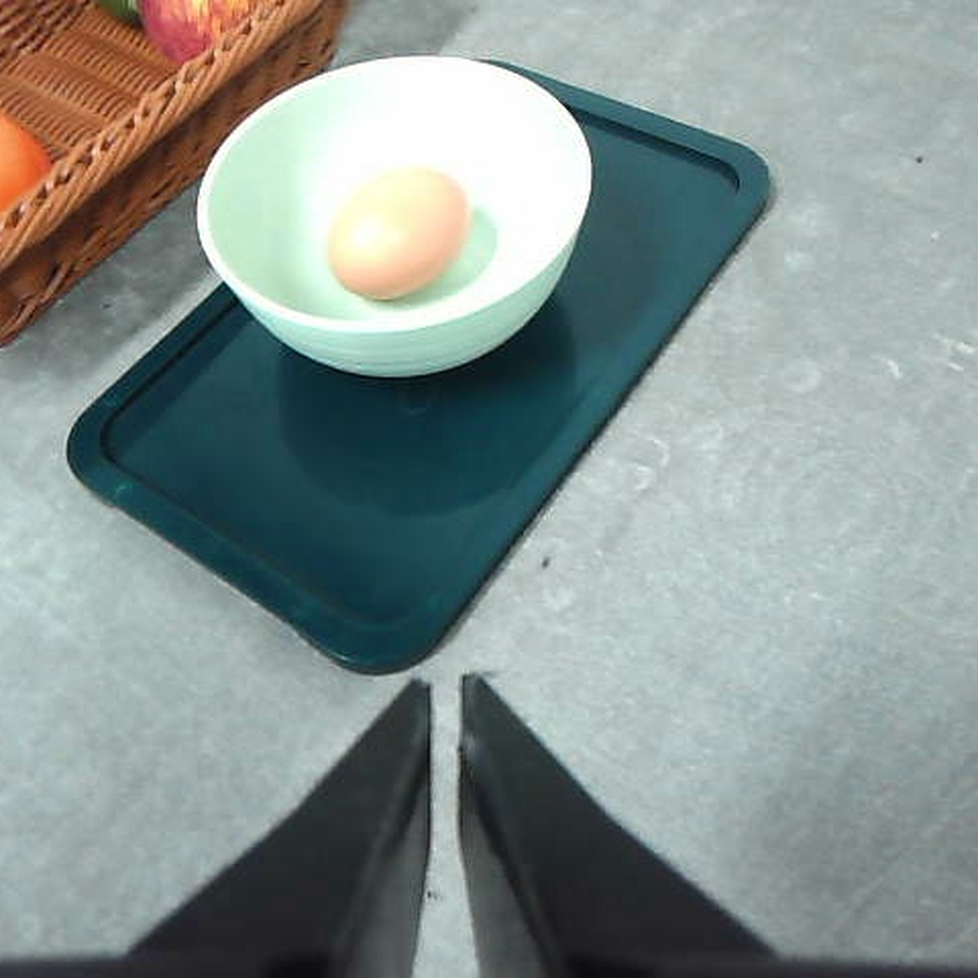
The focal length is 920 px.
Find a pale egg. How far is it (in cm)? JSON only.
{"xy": [400, 229], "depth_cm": 33.2}
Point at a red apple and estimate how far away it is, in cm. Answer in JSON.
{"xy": [184, 29], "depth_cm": 38.8}
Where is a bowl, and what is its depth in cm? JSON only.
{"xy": [463, 117], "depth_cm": 34.7}
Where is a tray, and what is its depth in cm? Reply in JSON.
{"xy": [359, 504], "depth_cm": 31.5}
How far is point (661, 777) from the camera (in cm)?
26.4
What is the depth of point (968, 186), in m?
0.370
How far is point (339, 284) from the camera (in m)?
0.350
